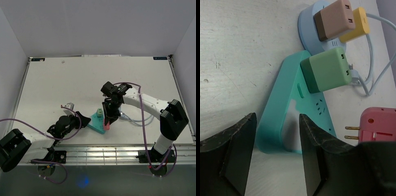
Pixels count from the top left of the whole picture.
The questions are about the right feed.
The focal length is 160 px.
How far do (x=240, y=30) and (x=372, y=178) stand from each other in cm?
18.8

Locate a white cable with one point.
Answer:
(391,60)

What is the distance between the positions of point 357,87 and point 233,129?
0.34 metres

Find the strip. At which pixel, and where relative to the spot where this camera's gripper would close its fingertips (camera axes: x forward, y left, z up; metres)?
(286, 102), offset (0.007, -0.008, 0.014)

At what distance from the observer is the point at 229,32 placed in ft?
0.54

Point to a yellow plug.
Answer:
[357, 24]

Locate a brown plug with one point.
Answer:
(335, 18)

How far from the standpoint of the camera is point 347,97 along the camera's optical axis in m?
0.34

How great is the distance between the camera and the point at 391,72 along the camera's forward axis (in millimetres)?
617

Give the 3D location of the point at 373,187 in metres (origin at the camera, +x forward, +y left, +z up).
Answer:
(0.032, -0.014, -0.017)

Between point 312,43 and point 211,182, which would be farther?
point 312,43

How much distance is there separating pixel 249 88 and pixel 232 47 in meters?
0.05

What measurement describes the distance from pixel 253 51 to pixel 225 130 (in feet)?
0.38

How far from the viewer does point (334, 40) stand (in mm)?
272

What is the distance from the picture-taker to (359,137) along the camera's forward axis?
0.20 metres

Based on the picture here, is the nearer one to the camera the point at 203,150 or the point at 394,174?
the point at 394,174

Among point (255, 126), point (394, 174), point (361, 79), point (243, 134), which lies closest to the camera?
point (394, 174)

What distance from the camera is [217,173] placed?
0.06 m

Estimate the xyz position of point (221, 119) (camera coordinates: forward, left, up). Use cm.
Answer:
(14.6, 7.3, -2.0)

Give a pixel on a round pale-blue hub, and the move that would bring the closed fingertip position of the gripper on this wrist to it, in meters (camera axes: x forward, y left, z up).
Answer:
(308, 22), offset (0.090, -0.034, 0.129)

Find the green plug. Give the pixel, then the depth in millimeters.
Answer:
[327,71], 185 millimeters

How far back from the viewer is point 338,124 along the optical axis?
0.30 meters

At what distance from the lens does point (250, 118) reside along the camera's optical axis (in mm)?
124
